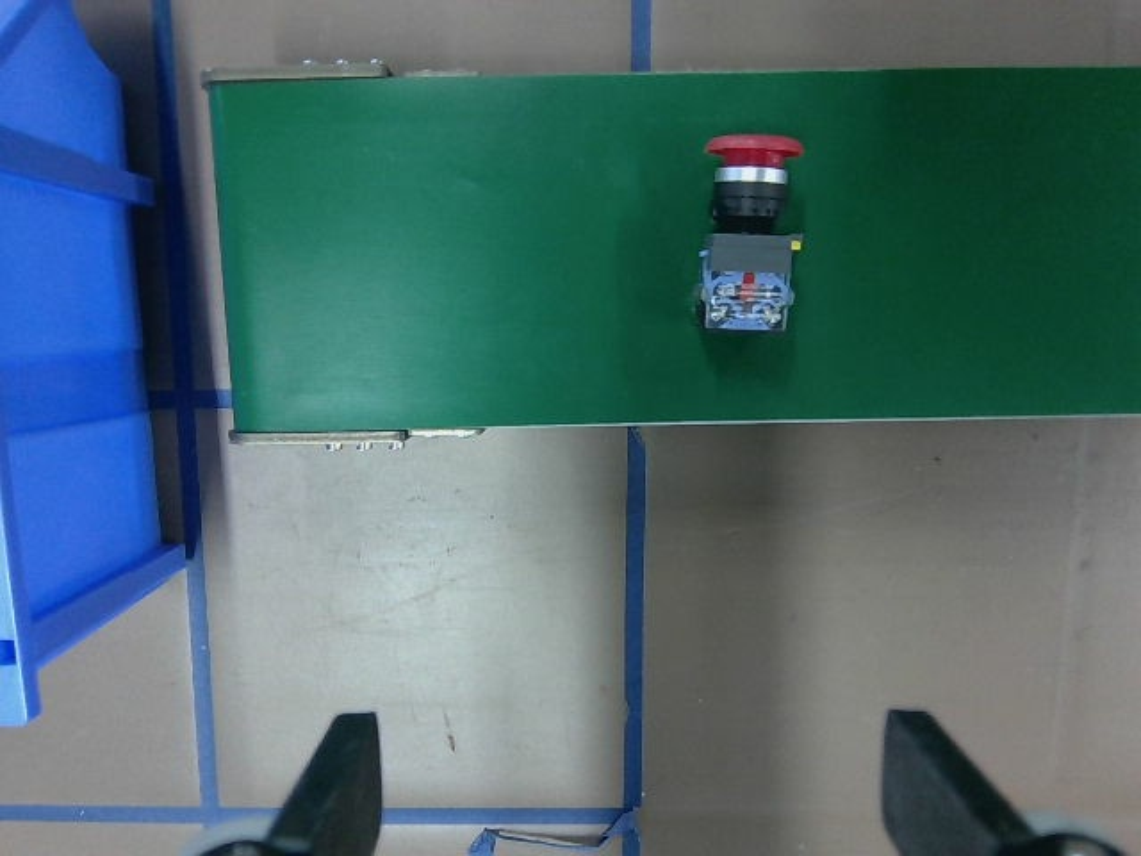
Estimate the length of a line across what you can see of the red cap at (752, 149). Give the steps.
Real size ≈ 4.0 cm
Opposite edges: (706, 148), (802, 152)
Size in the image = sqrt((802 - 706)^2 + (152 - 148)^2) = 96 px
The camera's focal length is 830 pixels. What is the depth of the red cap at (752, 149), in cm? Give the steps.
Depth = focal length * real size / size in the image = 830 * 4.0 / 96 = 34.6 cm
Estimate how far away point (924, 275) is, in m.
0.363
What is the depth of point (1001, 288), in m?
0.364
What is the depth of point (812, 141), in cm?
35.6
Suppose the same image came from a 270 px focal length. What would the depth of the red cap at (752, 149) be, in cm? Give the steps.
Depth = focal length * real size / size in the image = 270 * 4.0 / 96 = 11.2 cm
